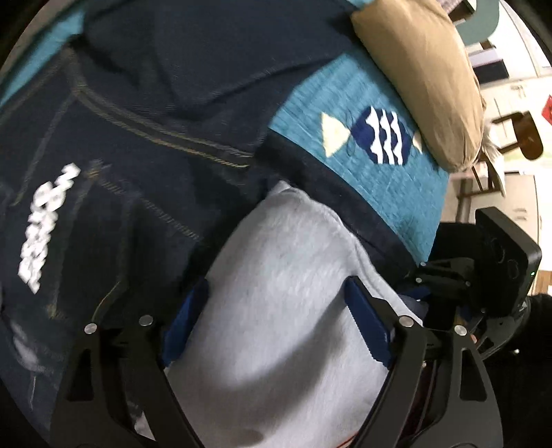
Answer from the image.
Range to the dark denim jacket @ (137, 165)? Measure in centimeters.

10.0 cm

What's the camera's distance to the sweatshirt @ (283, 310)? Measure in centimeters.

9.4 cm

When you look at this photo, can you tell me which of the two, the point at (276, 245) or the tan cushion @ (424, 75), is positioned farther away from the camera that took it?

The tan cushion @ (424, 75)

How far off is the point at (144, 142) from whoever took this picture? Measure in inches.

3.9 in

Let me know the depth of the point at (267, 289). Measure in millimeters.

95 mm

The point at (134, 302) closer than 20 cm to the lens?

Yes

